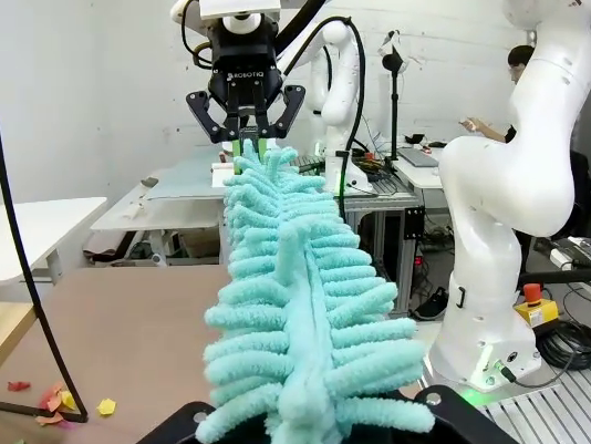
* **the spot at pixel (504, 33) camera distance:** 2.95 m.
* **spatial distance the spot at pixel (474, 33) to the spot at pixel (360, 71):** 2.17 m.
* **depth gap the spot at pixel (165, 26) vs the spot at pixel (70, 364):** 2.33 m.
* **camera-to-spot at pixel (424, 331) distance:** 0.71 m.
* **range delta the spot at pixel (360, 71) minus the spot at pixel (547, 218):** 1.06 m.
